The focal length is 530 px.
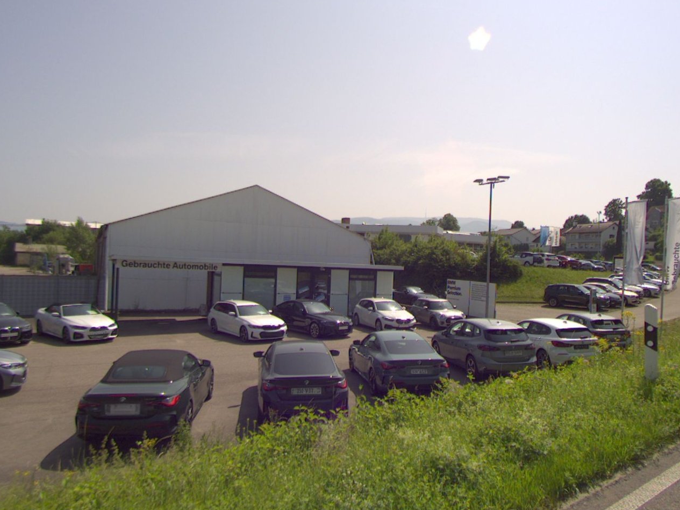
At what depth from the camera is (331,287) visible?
95.6 ft

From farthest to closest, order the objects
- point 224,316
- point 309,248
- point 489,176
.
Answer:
point 309,248 > point 489,176 > point 224,316

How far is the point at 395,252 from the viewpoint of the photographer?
52.6 metres

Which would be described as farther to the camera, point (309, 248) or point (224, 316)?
point (309, 248)

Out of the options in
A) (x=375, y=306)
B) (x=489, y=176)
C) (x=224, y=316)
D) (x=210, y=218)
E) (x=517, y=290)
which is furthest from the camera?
(x=517, y=290)

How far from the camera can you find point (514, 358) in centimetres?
1435

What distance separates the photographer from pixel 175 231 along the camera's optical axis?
32.0 m

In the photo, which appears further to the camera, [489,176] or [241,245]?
[241,245]

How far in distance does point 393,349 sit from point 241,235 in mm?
22453

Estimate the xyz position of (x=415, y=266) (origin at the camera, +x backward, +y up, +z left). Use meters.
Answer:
(-49.06, -1.03, -7.02)

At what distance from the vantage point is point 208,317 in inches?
958

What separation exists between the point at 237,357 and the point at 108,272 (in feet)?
52.2

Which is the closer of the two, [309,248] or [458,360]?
[458,360]

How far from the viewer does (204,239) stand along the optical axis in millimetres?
32734

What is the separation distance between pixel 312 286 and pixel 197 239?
8.56 meters

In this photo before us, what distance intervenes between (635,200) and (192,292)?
24109mm

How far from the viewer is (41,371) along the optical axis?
15399 millimetres

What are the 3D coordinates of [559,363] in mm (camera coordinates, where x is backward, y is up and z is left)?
(-15838, -3121, -6597)

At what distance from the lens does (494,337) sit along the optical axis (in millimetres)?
14577

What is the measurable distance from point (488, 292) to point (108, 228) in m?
21.3

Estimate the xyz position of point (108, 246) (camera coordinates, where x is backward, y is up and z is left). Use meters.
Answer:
(-30.43, 0.47, 13.07)

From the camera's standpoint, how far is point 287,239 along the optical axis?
35.1 m

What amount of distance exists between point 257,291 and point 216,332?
4.19m
